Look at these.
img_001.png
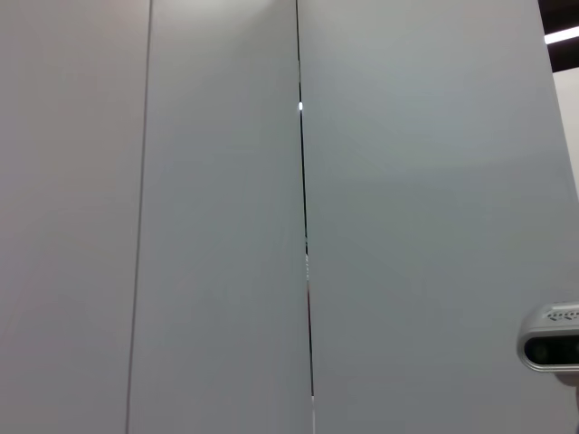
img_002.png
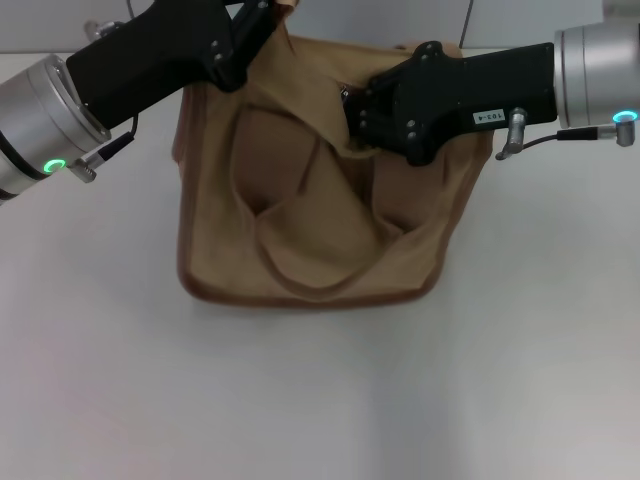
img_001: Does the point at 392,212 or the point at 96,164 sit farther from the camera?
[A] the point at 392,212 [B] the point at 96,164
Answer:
A
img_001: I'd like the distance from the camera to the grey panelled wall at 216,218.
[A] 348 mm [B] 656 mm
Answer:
B
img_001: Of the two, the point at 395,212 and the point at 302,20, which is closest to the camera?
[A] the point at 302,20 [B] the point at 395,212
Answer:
B
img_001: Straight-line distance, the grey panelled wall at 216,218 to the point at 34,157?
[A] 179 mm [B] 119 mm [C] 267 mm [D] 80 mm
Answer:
C
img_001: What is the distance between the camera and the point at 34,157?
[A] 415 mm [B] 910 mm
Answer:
A
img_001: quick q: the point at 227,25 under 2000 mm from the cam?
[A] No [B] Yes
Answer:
B
